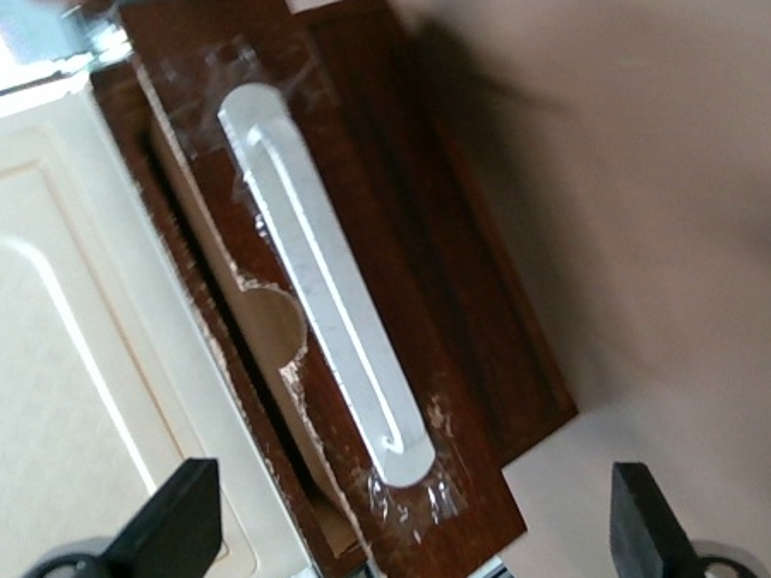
| fingertip-to-silver handle lateral offset | 5.1 cm to the left |
| the silver handle offset from fingertips along pointing direction | 15.9 cm |
